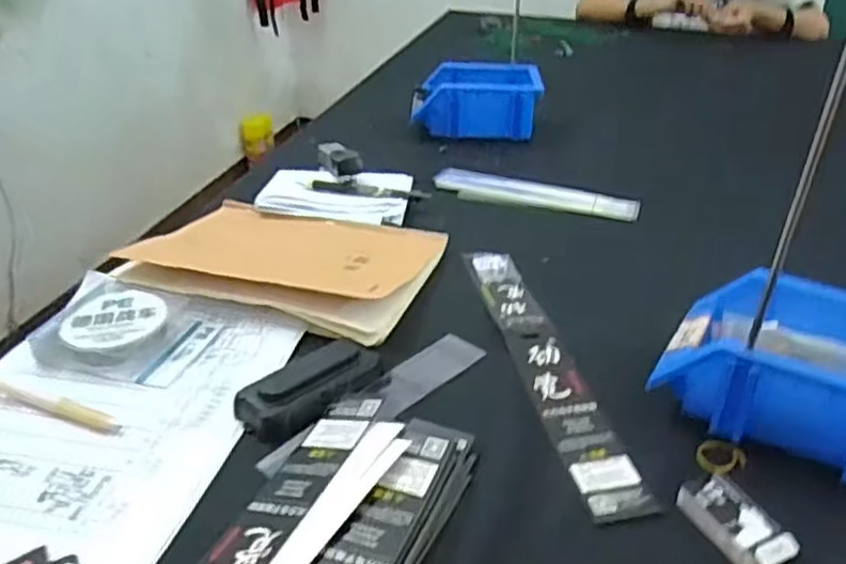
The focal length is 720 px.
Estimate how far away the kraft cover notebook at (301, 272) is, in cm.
66.7
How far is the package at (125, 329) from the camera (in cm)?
56.6
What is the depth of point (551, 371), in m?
0.581
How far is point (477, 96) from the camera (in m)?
0.982
